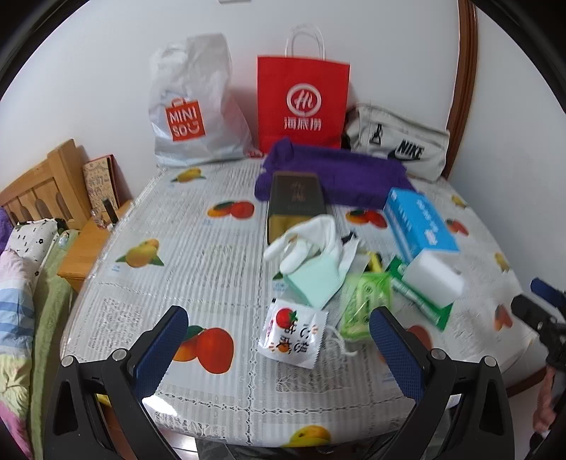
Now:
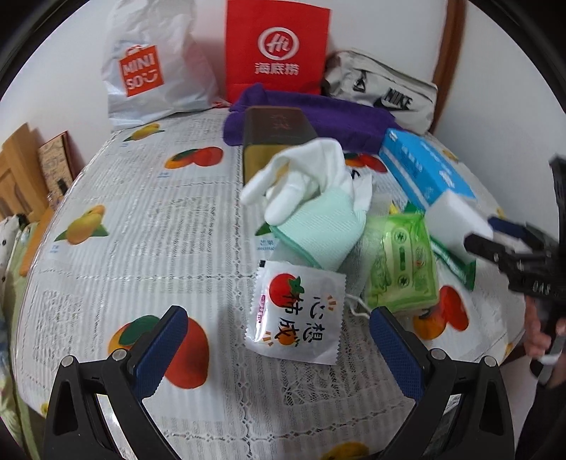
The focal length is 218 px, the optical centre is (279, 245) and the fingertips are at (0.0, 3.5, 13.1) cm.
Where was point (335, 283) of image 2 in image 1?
[319, 317]
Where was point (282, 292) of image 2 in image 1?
[284, 319]
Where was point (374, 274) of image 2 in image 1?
[346, 313]
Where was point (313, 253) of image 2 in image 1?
[308, 296]
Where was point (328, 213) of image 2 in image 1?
[320, 270]
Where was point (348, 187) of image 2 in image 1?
[336, 252]
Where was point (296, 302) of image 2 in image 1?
[291, 326]
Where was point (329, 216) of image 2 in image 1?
[321, 273]
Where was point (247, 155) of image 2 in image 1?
[270, 221]
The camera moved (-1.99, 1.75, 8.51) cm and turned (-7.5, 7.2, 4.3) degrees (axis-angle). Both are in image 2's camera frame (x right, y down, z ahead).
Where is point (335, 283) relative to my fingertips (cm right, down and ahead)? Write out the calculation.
Same point in image 1: (319, 317)
Lens distortion: small
Corrected for the turn = (319, 317) rotated by (7.5, -7.2, -4.3) degrees = (294, 284)
Parallax in x = 294 − 335 = -41 px
Pixels from centre = 294 − 279 = 15 px
Depth = (focal length × move right − pixels from centre × move ahead) / parallax = (218 × (-1.99) − 15 × 8.51) / (-41) = (-433.82 − 127.65) / (-41) = -561.47 / (-41) = 13.7 cm
Right of the camera ≈ 3.7 cm
Down from the camera ≈ 2.4 cm
From the fingertips = (right, down, depth) − fingertips = (3.7, 2.4, 13.7) − (0.0, 3.5, 13.1) = (3.7, -1.1, 0.6) cm
Would the fingertips close on that exact spot? maybe
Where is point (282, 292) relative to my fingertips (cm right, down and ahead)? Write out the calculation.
Same point in image 1: (284, 319)
Lens distortion: small
Corrected for the turn = (284, 319) rotated by (7.5, -7.2, -4.3) degrees = (261, 289)
Parallax in x = 261 − 282 = -21 px
Pixels from centre = 261 − 279 = -18 px
Depth = (focal length × move right − pixels from centre × move ahead) / parallax = (218 × (-1.99) − (-18) × 8.51) / (-21) = (-433.82 − (-153.18)) / (-21) = -280.64 / (-21) = 13.4 cm
Right of the camera = (x − centre x) × depth / focal length = (282 − 279) × 13.4 / 218 = 0.2 cm
Down from the camera = (y − centre y) × depth / focal length = (292 − 245) × 13.4 / 218 = 2.9 cm
From the fingertips = (right, down, depth) − fingertips = (0.2, 2.9, 13.4) − (0.0, 3.5, 13.1) = (0.2, -0.6, 0.3) cm
Would the fingertips close on that exact spot? yes
